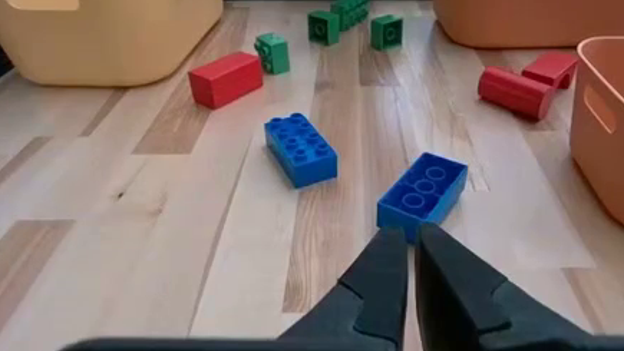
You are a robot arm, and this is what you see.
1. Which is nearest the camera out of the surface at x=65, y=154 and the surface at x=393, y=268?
the surface at x=393, y=268
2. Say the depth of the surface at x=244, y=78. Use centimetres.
43.3 cm
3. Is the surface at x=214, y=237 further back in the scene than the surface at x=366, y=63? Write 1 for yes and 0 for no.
0
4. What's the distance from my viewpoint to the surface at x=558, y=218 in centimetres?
28.4 cm
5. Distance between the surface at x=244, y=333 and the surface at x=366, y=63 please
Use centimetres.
33.5 cm
